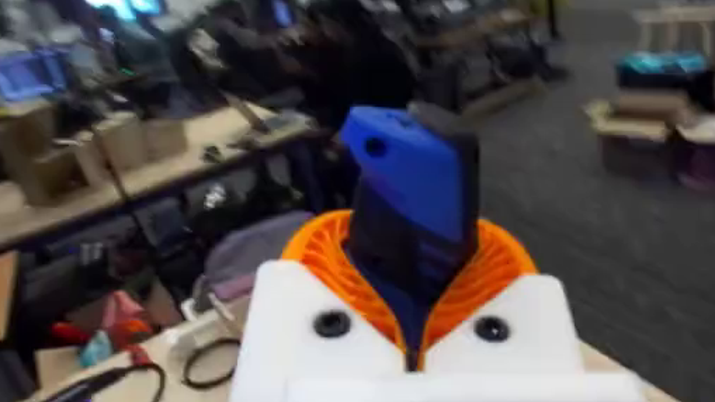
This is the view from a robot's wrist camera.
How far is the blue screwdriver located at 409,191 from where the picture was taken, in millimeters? about 161 mm
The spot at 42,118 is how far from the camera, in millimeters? about 2075 mm
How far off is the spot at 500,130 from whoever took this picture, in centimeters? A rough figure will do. about 425 cm
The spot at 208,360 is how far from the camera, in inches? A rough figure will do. about 35 in
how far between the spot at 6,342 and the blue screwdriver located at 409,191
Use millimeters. about 1353 mm
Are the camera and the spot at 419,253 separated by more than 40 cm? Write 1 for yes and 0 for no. 0
